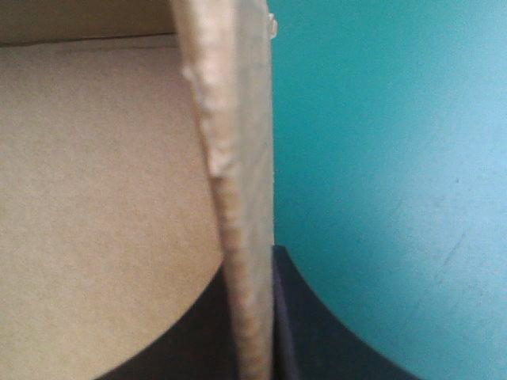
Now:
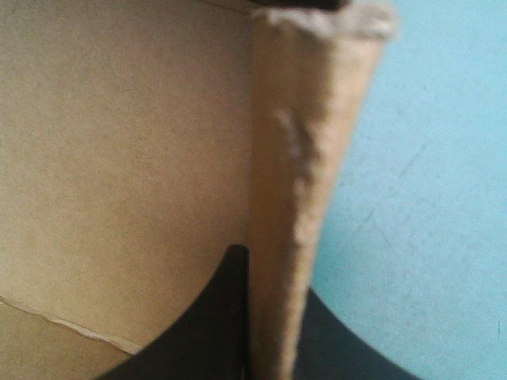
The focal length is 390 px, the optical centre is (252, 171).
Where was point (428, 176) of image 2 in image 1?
[471, 263]
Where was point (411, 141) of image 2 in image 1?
[450, 231]
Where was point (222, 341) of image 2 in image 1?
on the gripper
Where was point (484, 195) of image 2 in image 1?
out of view
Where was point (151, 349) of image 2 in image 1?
on the gripper
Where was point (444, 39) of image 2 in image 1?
[469, 140]
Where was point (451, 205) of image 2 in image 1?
[499, 291]
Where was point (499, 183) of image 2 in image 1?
out of view
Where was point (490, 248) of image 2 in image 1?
out of view
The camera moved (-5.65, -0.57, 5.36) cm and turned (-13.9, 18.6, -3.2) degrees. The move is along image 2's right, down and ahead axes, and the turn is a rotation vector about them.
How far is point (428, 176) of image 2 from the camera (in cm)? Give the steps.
In image 1: (471, 263)
Lens distortion: small
With the camera's turn undone = (471, 263) rotated by (13.9, -18.6, 3.2) degrees = (320, 168)
Parallax in x = 320 - 428 = -108 px
Pixels from centre = 320 - 252 = 68 px
Depth = (focal length * move right - pixels from centre * move ahead) / parallax = (390 * (-5.65) - 68 * 5.36) / (-108) = (-2203.5 - 364.48) / (-108) = -2567.98 / (-108) = 23.8 cm
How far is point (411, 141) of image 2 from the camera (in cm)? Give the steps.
In image 1: (450, 231)
Lens distortion: small
With the camera's turn undone = (450, 231) rotated by (13.9, -18.6, 3.2) degrees = (307, 140)
Parallax in x = 307 - 411 = -104 px
Pixels from centre = 307 - 252 = 55 px
Depth = (focal length * move right - pixels from centre * move ahead) / parallax = (390 * (-5.65) - 55 * 5.36) / (-104) = (-2203.5 - 294.8) / (-104) = -2498.3 / (-104) = 24.0 cm
